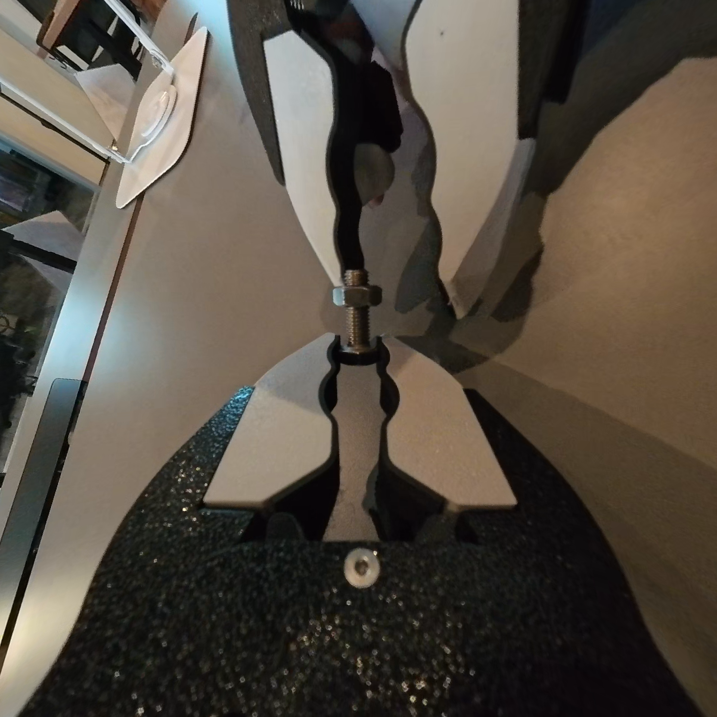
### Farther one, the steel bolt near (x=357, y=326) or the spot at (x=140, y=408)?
The spot at (x=140, y=408), I'd say.

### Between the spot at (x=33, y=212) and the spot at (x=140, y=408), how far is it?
That's roughly 589.6 cm.

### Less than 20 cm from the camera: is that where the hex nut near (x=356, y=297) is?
yes

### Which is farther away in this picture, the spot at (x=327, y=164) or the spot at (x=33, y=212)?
That would be the spot at (x=33, y=212).

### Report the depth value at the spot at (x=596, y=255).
The camera is 11.2 cm from the spot at (x=596, y=255).

